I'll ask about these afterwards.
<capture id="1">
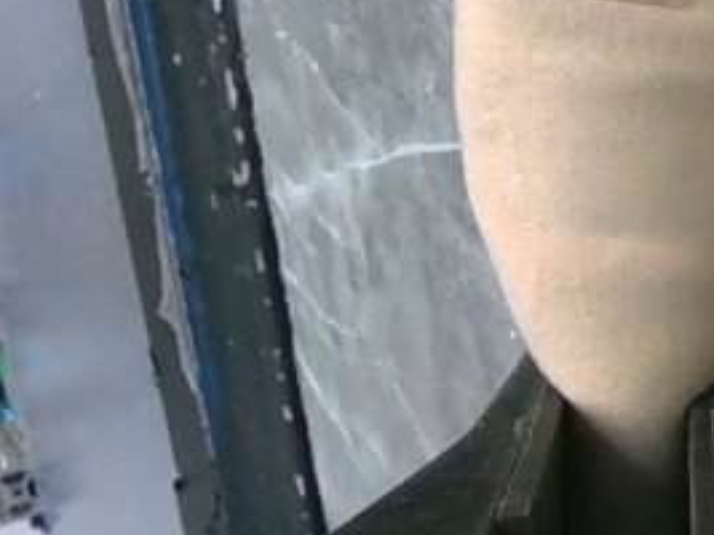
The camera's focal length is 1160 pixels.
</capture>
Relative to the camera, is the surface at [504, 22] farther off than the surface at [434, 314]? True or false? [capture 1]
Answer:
false
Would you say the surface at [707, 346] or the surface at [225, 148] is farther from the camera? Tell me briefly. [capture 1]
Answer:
The more distant is the surface at [225, 148].
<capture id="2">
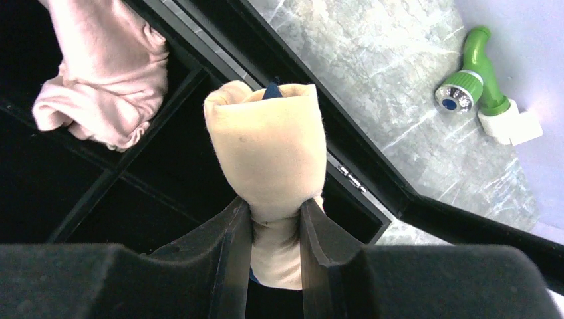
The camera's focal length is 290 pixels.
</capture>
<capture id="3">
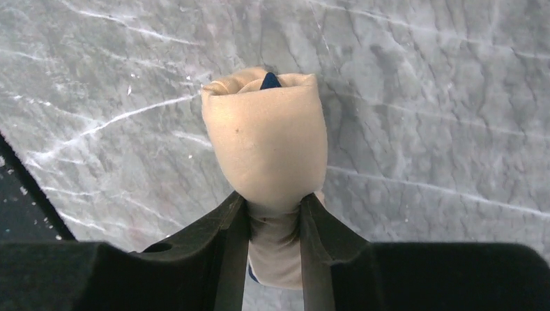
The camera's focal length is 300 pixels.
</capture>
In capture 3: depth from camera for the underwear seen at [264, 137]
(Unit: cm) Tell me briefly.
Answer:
Looks like 10.6 cm.
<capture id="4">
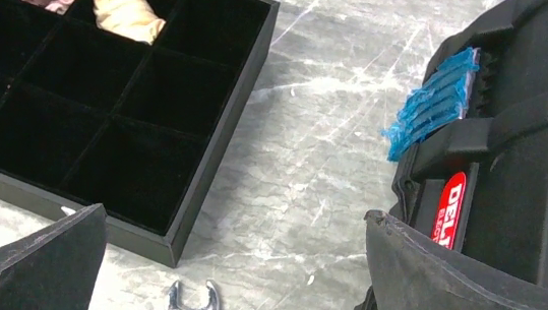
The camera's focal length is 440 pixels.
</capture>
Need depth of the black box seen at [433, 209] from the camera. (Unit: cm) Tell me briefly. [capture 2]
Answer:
Its depth is about 20.2 cm.
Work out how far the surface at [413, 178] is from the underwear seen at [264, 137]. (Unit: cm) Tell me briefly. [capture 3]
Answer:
Roughly 9.6 cm.
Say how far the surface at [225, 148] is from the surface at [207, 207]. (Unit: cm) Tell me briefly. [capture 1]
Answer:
They're about 3.0 cm apart.
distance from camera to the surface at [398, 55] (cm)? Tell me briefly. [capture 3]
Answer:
Approximately 13.0 cm.
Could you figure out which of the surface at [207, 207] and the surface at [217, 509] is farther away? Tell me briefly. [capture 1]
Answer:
That's the surface at [217, 509].
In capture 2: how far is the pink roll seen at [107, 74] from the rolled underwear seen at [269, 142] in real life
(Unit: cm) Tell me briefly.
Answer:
Around 10.5 cm.
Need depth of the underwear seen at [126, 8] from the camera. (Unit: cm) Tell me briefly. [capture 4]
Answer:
It's 41.2 cm away.
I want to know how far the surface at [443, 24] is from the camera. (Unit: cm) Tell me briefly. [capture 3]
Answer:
Estimated at 12.2 cm.
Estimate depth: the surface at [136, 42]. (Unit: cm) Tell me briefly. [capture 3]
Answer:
Looks like 14.3 cm.
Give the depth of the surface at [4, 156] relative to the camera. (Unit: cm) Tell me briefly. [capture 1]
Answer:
59.6 cm, roughly.
